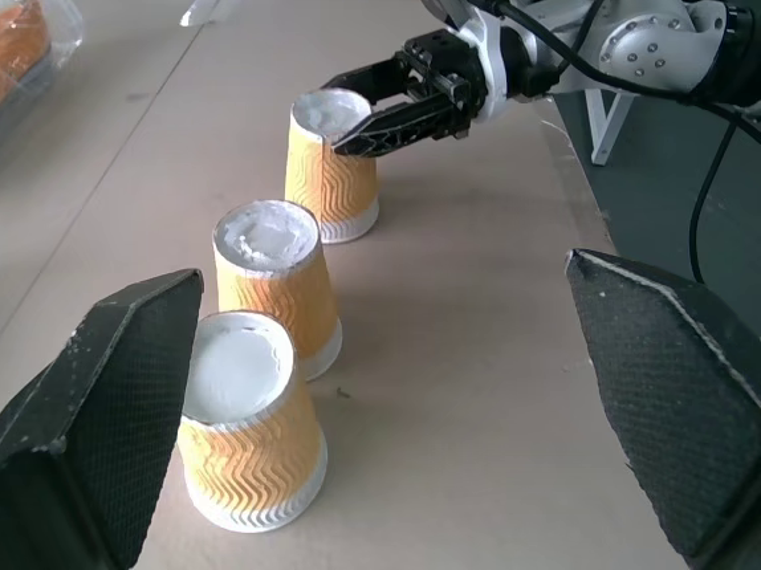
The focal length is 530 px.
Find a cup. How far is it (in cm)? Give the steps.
Pixel: (332, 184)
Opposite edges: (325, 89), (334, 242)
Size in the image = √((334 - 325)² + (242 - 89)²) = 153 px
Actual size ≈ 9.7 cm
Distance from the camera = focal length · actual size / size in the image = 530 · 9.7 / 153 = 33.6 cm
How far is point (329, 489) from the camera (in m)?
0.243
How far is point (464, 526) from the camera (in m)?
0.230
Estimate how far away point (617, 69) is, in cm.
31.0
